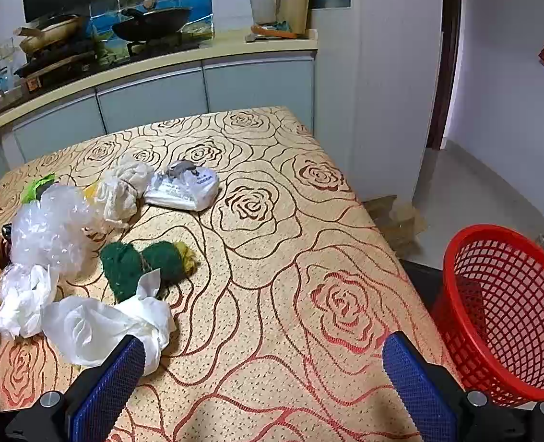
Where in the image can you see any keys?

No keys visible.

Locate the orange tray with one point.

Not visible.

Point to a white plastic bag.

column 99, row 325

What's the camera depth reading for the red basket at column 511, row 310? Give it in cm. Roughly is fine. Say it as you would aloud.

Twenty-eight centimetres.

